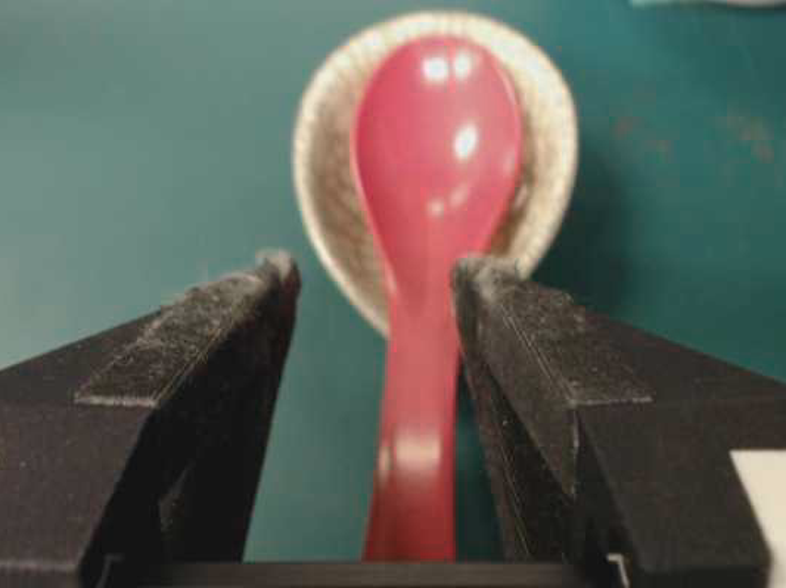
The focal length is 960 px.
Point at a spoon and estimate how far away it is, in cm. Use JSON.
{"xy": [437, 127], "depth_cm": 21.9}
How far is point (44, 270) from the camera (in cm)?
23.1
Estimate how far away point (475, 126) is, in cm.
21.7
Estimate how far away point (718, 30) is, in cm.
26.6
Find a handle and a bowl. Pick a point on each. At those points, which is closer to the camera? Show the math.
Handle: at (412, 528), depth ~ 15.0 cm
Bowl: at (326, 190), depth ~ 21.2 cm
Depths: 15.0 < 21.2
Closer to the camera: handle
